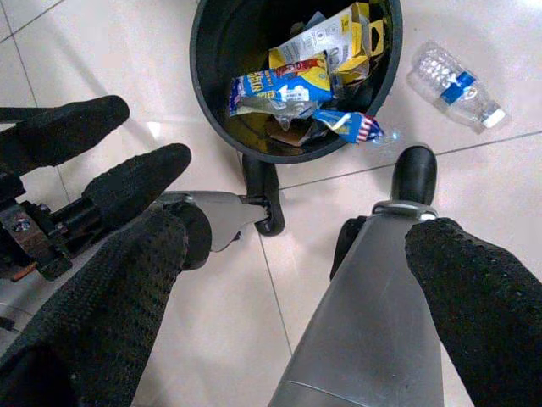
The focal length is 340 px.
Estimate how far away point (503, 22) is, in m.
0.496
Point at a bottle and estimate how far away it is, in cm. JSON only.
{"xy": [439, 76], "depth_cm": 53.9}
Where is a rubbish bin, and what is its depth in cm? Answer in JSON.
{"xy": [234, 31], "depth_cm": 49.0}
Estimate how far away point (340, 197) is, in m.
0.646
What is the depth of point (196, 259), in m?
0.395
